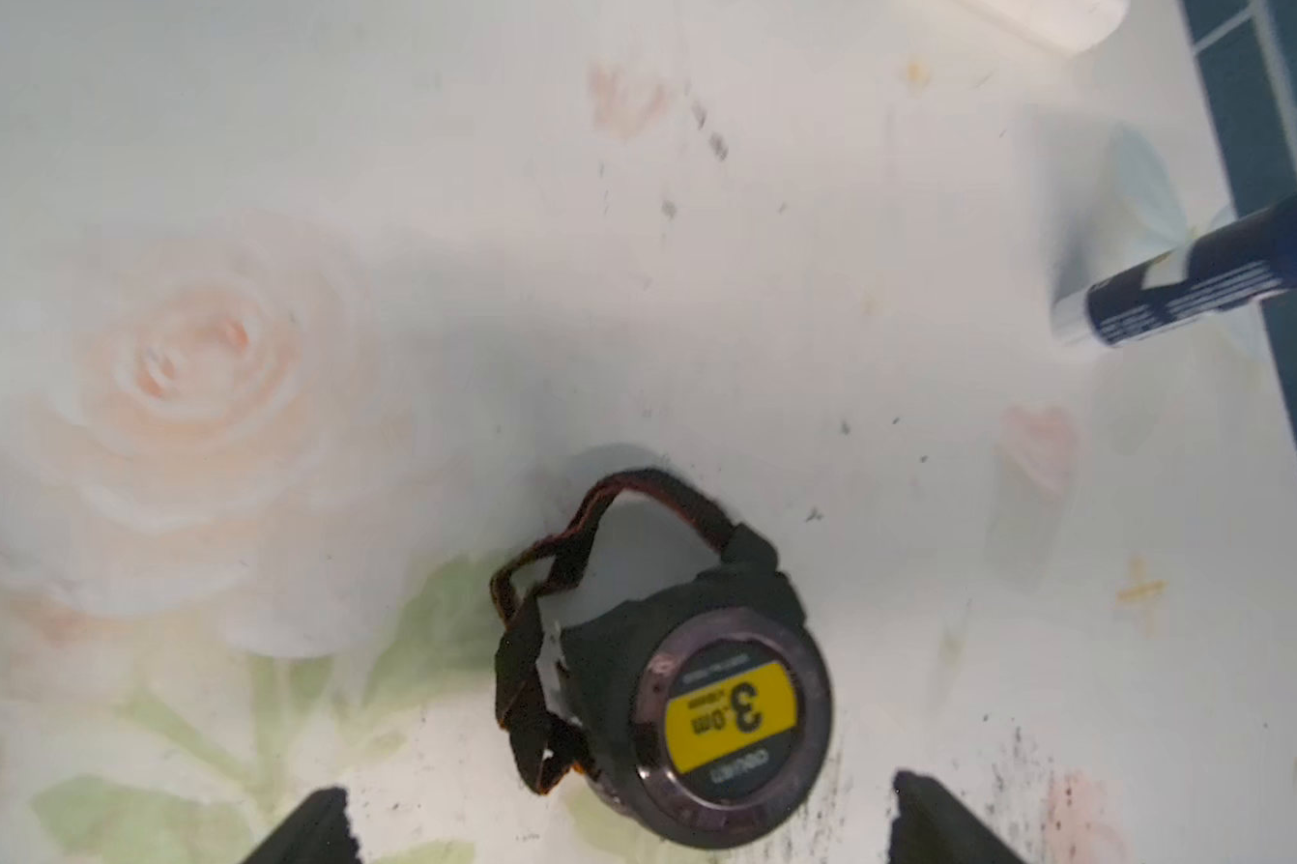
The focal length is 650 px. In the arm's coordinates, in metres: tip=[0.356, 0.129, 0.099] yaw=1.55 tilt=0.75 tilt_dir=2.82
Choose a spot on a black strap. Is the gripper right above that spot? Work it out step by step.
Black strap: at (549, 740)
Where the gripper would land: (541, 735)
Gap right in the picture ≈ 0.004 m
Gap up in the picture ≈ -0.003 m
Picture right, in the arm's axes = (cos(yaw), sin(yaw)) = (cos(1.55), sin(1.55)) = (0.021, 1.000)
Picture up, in the arm's axes = (-sin(yaw), cos(yaw)) = (-1.000, 0.021)
Move = gap right × picture right + gap up × picture up = 0.004 × (0.021, 1.000) + (-0.003) × (-1.000, 0.021) = (0.003, 0.004) m
Goal = tip + move = (0.356, 0.129) + (0.003, 0.004) = (0.359, 0.133) m
Length of the move = √(0.003² + 0.004²) = 0.005 m
Lined up (within 0.02 m)? 0.005 < 0.02, so yes
